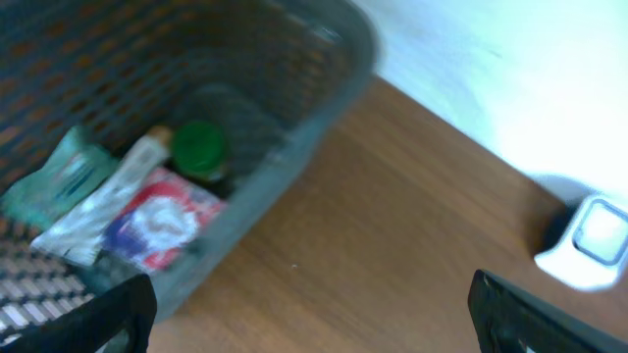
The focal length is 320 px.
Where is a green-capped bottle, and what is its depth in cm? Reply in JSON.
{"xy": [198, 147], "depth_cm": 42.2}
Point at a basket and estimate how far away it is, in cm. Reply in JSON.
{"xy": [295, 147], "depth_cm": 24.9}
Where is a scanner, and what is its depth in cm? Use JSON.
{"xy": [594, 240], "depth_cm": 48.0}
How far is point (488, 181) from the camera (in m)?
0.58
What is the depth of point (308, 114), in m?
0.46
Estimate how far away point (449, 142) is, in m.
0.60
